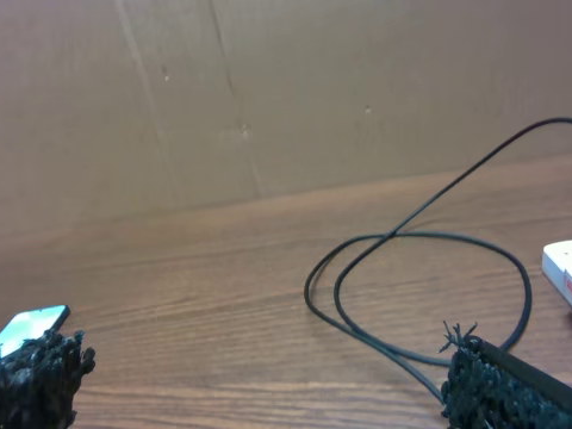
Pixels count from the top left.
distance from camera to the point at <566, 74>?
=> Roughly 52.1 cm from the viewpoint.
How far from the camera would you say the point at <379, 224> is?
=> The camera is 49.7 cm from the point at <379, 224>.
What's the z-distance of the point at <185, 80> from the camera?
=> Its depth is about 58.2 cm.
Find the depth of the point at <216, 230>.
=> Estimated at 58.2 cm.
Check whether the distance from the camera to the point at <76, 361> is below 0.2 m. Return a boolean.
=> True
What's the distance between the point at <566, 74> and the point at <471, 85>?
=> roughly 11.7 cm
